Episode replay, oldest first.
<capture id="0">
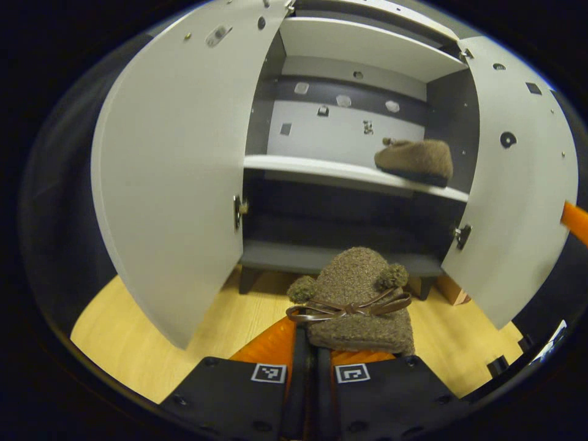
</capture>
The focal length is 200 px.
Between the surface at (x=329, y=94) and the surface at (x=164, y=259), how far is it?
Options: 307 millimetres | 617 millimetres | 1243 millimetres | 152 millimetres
617 millimetres
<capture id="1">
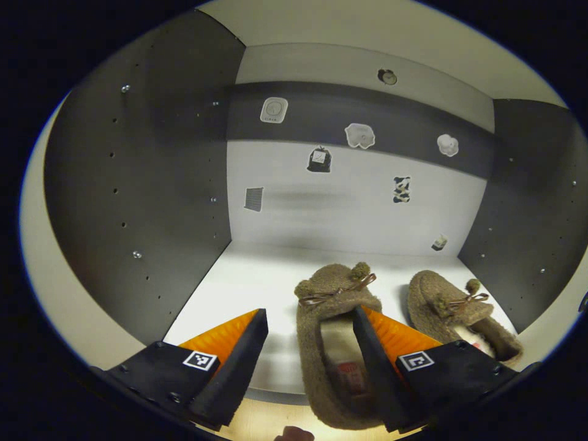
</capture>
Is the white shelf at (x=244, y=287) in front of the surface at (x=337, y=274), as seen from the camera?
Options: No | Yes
No
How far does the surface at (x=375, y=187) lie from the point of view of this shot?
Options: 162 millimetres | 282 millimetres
282 millimetres
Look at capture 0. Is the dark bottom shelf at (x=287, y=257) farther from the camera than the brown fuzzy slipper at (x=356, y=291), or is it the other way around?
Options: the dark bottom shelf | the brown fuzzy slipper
the dark bottom shelf
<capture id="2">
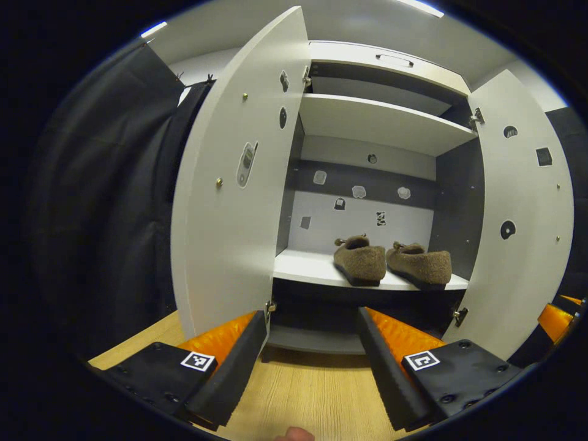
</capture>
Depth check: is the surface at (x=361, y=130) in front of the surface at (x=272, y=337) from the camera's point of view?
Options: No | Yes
No
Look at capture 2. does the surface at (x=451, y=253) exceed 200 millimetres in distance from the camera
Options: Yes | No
Yes
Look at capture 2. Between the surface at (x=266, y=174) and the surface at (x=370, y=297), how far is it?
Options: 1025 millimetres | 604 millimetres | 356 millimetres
604 millimetres
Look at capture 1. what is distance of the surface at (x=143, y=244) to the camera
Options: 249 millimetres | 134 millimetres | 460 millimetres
134 millimetres
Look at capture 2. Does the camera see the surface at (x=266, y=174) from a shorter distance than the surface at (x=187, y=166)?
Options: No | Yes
No
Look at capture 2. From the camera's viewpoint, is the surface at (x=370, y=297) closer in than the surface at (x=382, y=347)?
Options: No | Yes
No
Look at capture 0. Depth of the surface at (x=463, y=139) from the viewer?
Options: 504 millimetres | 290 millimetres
290 millimetres
